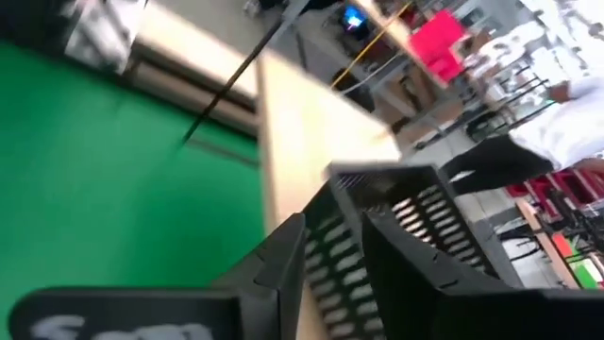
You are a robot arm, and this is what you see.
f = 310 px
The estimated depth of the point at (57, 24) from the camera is 26.8 cm.
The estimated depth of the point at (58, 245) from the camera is 21.3 cm.
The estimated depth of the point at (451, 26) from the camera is 237.8 cm.
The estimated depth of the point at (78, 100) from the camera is 27.4 cm.
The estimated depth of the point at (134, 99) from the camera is 31.5 cm.
